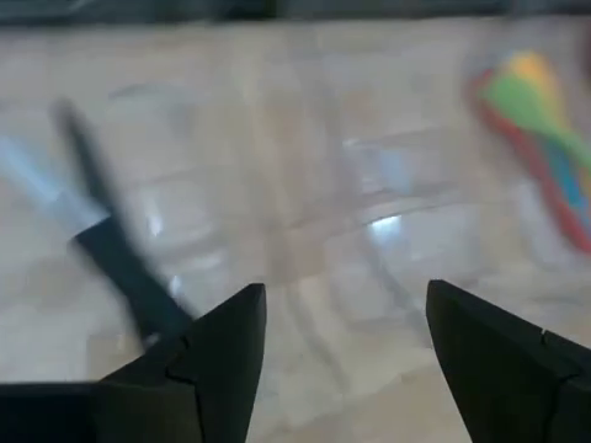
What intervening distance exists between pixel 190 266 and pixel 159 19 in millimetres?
174

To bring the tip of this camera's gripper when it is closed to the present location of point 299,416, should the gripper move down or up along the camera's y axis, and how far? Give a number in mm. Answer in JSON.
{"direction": "down", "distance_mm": 108}

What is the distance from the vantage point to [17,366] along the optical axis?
0.708ft

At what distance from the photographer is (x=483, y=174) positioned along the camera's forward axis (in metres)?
0.359

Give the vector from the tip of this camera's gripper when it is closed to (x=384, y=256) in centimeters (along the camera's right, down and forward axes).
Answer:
(5.6, 0.7, 19.8)

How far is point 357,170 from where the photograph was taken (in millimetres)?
315

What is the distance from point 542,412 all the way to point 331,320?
0.741ft

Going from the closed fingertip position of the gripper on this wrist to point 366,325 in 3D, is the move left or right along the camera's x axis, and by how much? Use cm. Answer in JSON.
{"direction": "right", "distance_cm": 3.9}

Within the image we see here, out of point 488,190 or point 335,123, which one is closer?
point 335,123

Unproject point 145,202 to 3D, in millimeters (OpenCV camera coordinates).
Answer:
(-95, -12, 256)

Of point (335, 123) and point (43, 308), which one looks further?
point (335, 123)

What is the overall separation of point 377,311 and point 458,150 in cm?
16.7

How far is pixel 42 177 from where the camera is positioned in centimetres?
23.8

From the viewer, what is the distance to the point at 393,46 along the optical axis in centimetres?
35.3

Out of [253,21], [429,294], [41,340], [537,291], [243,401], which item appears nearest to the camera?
[243,401]

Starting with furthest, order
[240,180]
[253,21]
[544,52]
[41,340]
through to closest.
[544,52], [253,21], [240,180], [41,340]

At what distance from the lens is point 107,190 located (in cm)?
24.9

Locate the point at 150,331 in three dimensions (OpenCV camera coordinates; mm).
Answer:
(-87, 66, 240)

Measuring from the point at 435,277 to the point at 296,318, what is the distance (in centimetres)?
12.3

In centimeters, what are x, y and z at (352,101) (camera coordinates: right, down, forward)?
(4.7, -9.8, 32.6)

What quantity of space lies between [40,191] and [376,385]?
0.252 metres

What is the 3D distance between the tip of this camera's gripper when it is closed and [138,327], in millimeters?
173

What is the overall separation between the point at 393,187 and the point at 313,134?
0.078 metres

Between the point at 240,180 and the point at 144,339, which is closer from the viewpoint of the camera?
the point at 144,339

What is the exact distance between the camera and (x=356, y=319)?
0.288 m

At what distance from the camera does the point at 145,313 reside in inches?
9.50

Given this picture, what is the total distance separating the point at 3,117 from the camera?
9.31 inches
